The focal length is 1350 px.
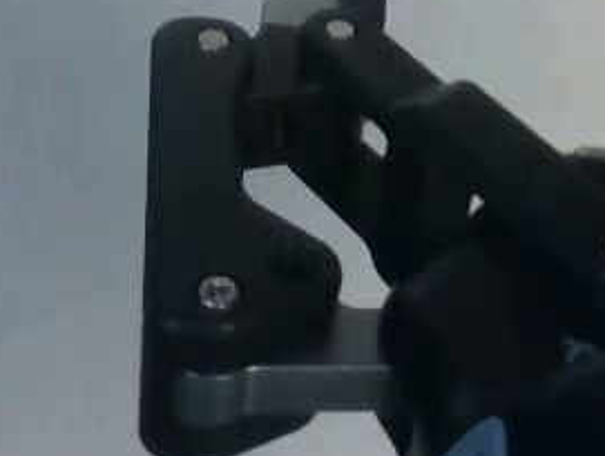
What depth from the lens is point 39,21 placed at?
16.41 inches

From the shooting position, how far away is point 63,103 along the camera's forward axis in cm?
43.6

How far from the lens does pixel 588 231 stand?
140 mm

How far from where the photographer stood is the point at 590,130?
432mm

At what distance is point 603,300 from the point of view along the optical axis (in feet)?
0.44

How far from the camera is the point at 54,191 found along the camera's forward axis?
45.8 cm

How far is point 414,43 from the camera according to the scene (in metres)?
0.41

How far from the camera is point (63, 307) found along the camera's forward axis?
1.608 feet
